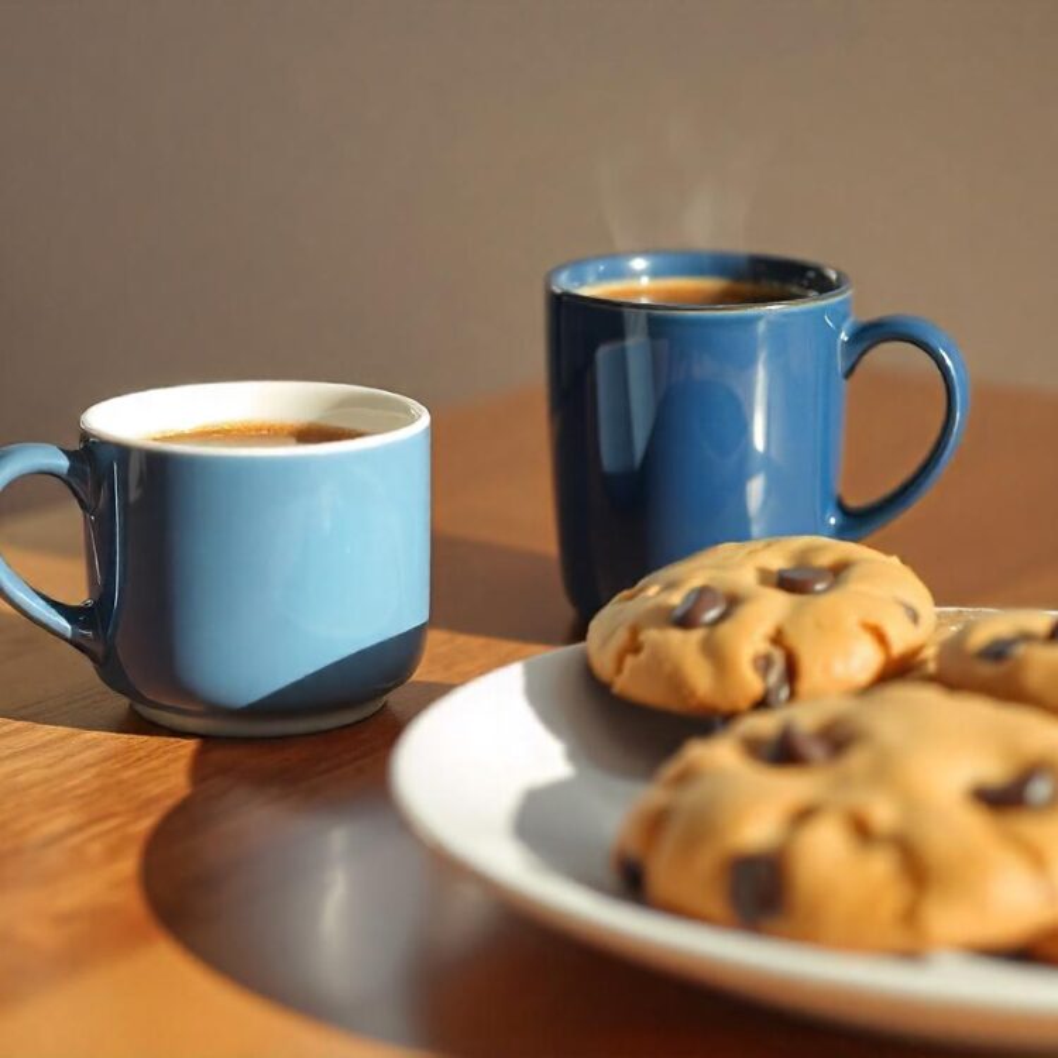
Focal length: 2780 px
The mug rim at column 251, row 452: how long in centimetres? My estimate is 8.4cm.
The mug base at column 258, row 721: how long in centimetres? My estimate is 5.7cm.
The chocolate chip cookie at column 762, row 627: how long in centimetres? My estimate is 7.6cm.
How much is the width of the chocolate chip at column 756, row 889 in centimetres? Just about 0.9cm.
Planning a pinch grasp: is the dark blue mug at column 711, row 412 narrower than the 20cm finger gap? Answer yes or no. Yes
